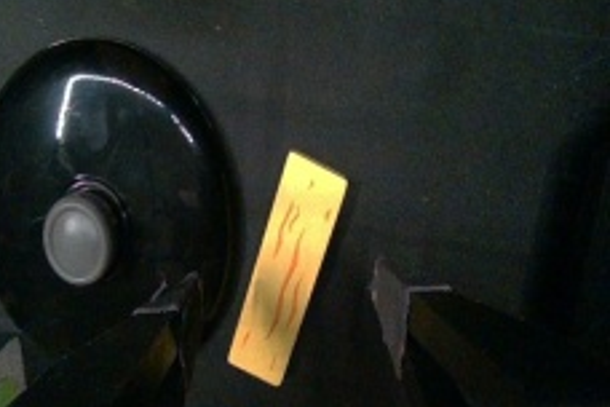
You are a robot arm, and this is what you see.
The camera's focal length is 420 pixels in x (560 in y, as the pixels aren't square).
If you covered the half of the photo that does show the black lid, which half would stay visible, left or right? Right.
If the gripper were lined up over the black lid but meant to reach the flat yellow block @ <292, 231>, which way should it shift in the image, right or left? Right.
